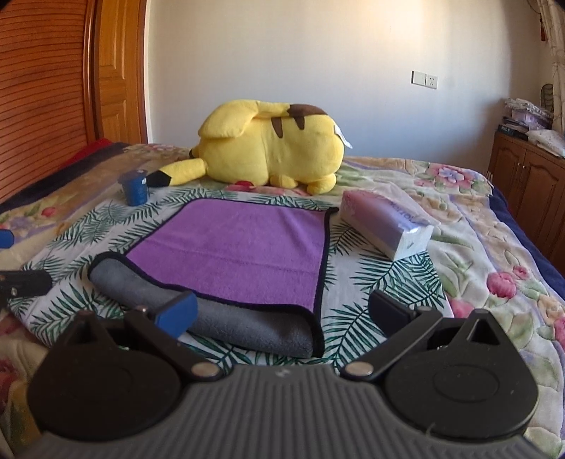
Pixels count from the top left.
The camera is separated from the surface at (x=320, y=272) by 324 mm.
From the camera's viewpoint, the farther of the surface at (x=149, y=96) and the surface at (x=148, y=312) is the surface at (x=149, y=96).
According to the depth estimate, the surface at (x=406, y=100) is 1253 mm from the camera.
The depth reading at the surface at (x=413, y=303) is 282 mm.
